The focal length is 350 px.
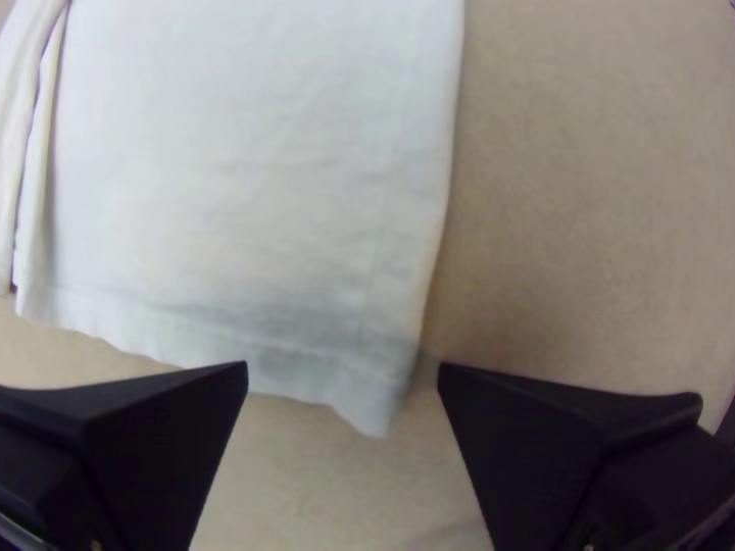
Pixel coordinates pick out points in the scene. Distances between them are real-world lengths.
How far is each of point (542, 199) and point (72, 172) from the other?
0.200m

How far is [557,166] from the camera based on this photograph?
4.11 inches

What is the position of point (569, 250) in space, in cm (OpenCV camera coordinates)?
(7.0, -0.9, 10.8)

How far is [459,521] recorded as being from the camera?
0.127 meters

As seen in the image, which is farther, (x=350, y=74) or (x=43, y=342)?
(x=43, y=342)

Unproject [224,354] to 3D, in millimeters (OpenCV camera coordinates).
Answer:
(-54, 30, 123)

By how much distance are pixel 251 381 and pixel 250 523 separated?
0.282 ft

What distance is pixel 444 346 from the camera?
0.116 metres

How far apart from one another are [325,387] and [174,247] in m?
0.077

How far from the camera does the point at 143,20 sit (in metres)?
0.106

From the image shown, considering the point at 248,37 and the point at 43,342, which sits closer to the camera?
the point at 248,37

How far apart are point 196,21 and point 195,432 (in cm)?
15.1

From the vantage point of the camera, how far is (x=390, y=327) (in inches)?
4.59

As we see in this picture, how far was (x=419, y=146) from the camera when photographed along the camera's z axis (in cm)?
10.8

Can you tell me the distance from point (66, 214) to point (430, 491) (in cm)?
20.9

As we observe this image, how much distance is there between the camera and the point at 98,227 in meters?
0.121

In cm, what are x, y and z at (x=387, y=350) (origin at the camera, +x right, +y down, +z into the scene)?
(0.7, 2.5, 11.8)

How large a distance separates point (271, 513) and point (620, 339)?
0.556ft

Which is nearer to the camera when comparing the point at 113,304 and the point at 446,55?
the point at 446,55

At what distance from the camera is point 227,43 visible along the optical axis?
0.349 ft

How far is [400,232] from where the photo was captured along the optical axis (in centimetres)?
11.2
